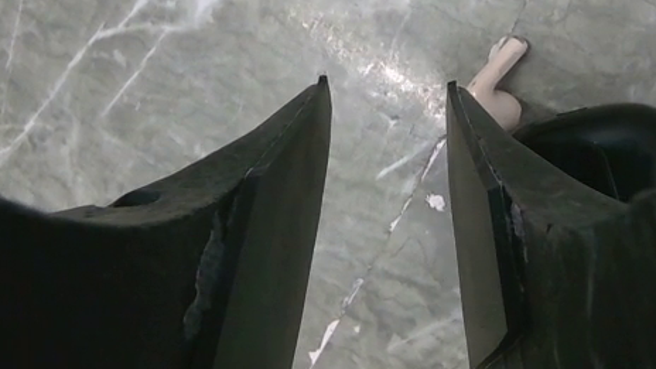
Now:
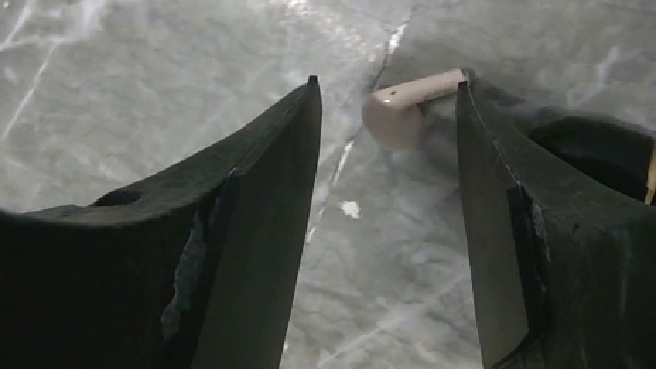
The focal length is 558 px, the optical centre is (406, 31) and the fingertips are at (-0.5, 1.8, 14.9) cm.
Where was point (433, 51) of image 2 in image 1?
[529, 62]
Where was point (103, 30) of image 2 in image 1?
[215, 22]
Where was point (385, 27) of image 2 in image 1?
[487, 38]
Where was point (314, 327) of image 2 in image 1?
[388, 312]
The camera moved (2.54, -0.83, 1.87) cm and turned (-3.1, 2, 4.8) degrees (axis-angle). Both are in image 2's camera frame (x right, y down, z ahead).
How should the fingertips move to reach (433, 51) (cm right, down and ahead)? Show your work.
Match in image 1: (529, 62)
Lens distortion: small
Without the rotation = (529, 62) rotated by (3.1, -2, -4.8) degrees = (510, 22)
Disparity in x = 510 - 433 = 77 px
Pixels from centre = 510 - 406 = 104 px
Depth = (focal length * move right - pixels from centre * move ahead) / disparity = (558 * 2.54 - 104 * 1.87) / 77 = (1417.32 - 194.48) / 77 = 1222.84 / 77 = 15.9 cm
Right of the camera = (x - centre x) * depth / focal length = (433 - 406) * 15.9 / 558 = 0.8 cm
Down from the camera = (y - centre y) * depth / focal length = (51 - 31) * 15.9 / 558 = 0.6 cm
From the fingertips = (right, down, depth) - fingertips = (0.8, 0.6, 15.9) - (-0.5, 1.8, 14.9) = (1.3, -1.2, 1.0) cm
Between the fingers? no
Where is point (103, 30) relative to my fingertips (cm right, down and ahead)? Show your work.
Match in image 1: (215, 22)
Lens distortion: small
Without the rotation = (215, 22) rotated by (3.1, -2, -4.8) degrees = (191, 9)
Disparity in x = 191 - 103 = 88 px
Pixels from centre = 191 - 406 = -215 px
Depth = (focal length * move right - pixels from centre * move ahead) / disparity = (558 * 2.54 - (-215) * 1.87) / 88 = (1417.32 - (-402.05)) / 88 = 1819.37 / 88 = 20.7 cm
Right of the camera = (x - centre x) * depth / focal length = (103 - 406) * 20.7 / 558 = -11.2 cm
Down from the camera = (y - centre y) * depth / focal length = (30 - 31) * 20.7 / 558 = 0.0 cm
From the fingertips = (right, down, depth) - fingertips = (-11.2, 0.0, 20.7) - (-0.5, 1.8, 14.9) = (-10.7, -1.8, 5.8) cm
Between the fingers? no
